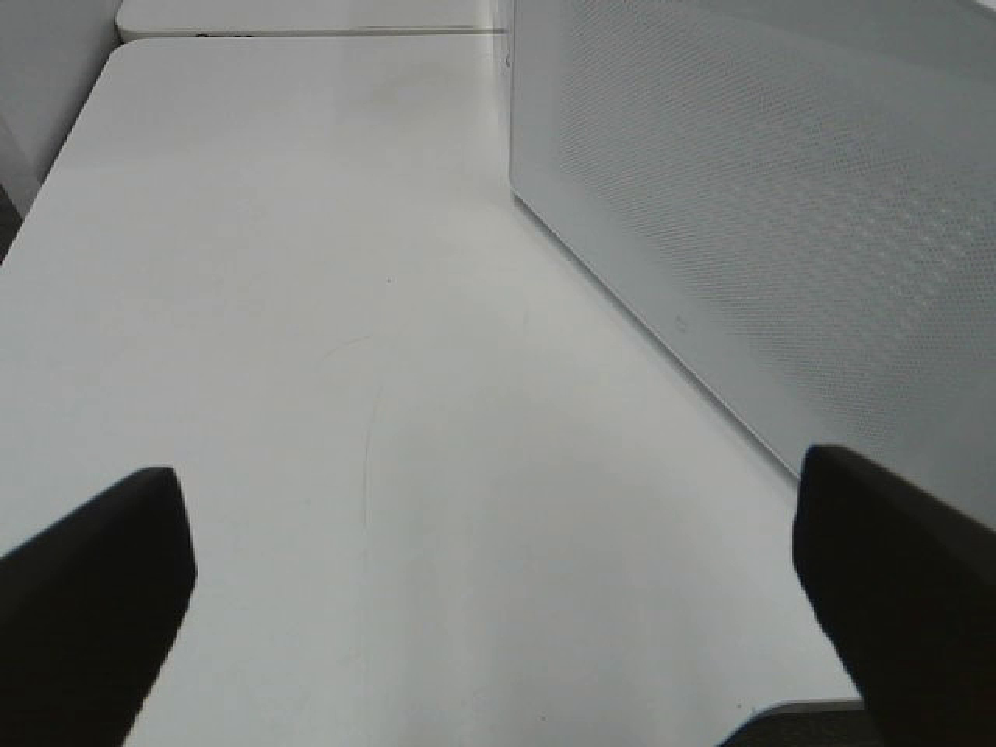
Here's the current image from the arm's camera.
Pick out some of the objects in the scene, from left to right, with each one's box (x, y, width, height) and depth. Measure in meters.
- gray panel: [0, 0, 121, 181]; 0.619 m
- gray panel: [512, 0, 484, 523]; 0.324 m

